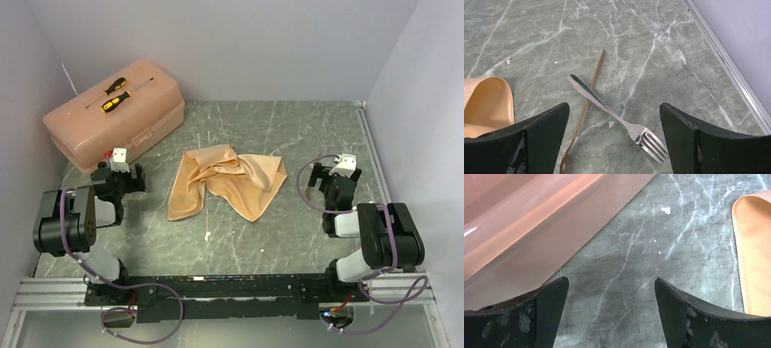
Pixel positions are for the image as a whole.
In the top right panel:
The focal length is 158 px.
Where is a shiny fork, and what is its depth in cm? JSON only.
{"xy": [616, 116], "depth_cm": 20.3}
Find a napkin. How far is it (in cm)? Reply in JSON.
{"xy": [489, 98], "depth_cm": 20.4}
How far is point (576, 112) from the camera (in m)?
0.214
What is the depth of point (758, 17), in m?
0.239
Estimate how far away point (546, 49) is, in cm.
26.5
